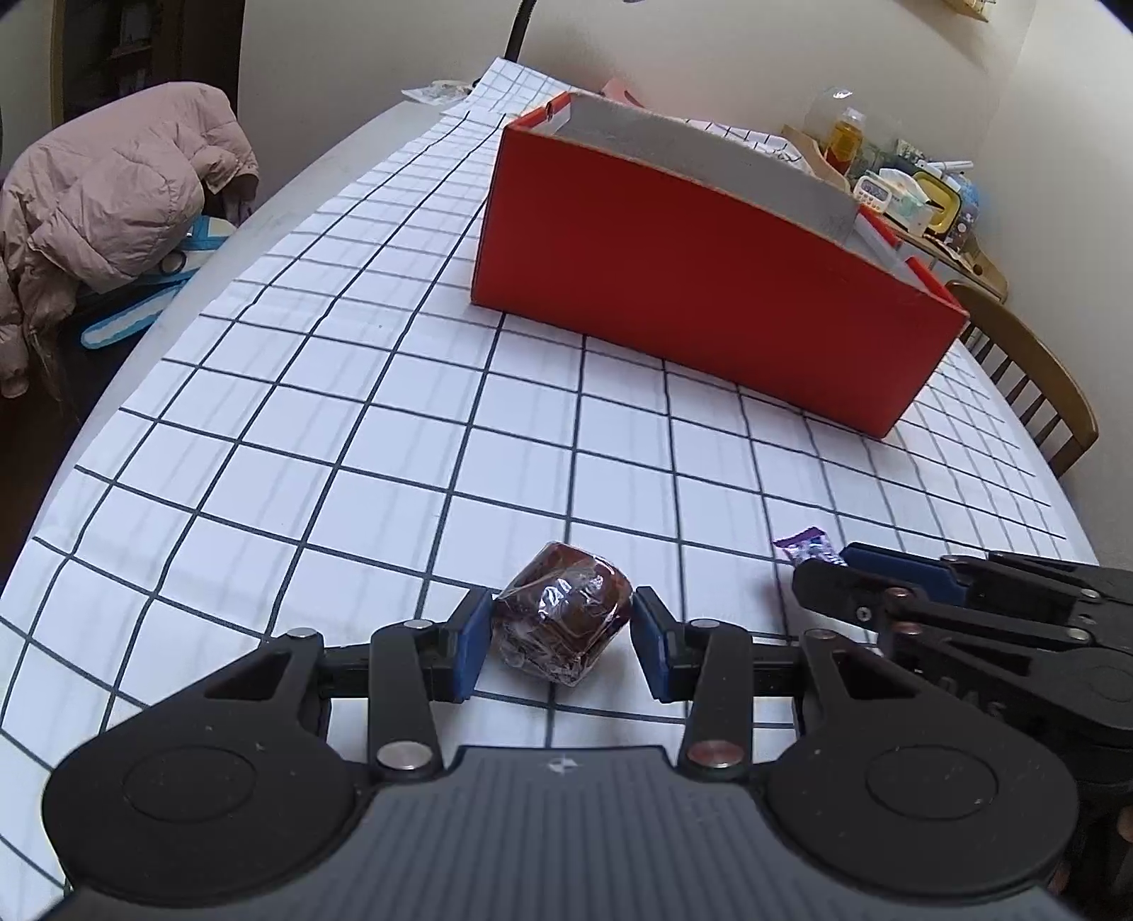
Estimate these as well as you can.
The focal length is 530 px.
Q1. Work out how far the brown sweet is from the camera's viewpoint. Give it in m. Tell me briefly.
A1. That's 0.137 meters.

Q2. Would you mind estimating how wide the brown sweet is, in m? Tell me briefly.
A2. About 0.032 meters.

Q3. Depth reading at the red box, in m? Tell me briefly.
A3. That's 0.242 meters.

